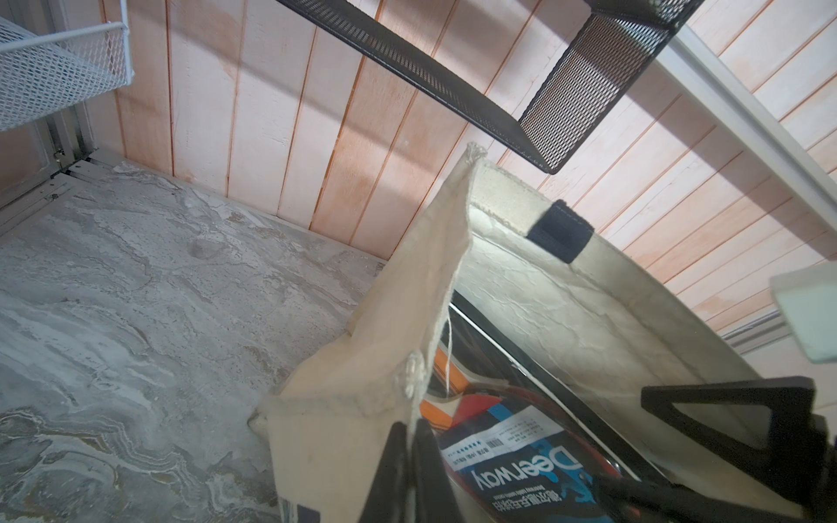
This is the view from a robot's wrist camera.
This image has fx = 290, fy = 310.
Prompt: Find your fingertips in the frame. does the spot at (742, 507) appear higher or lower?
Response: The spot at (742, 507) is lower in the frame.

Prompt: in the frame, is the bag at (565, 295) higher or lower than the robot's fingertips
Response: The bag at (565, 295) is higher in the frame.

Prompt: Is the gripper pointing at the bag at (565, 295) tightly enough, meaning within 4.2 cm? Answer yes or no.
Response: No.

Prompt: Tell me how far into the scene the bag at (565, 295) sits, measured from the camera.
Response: Depth: 18.4 cm.

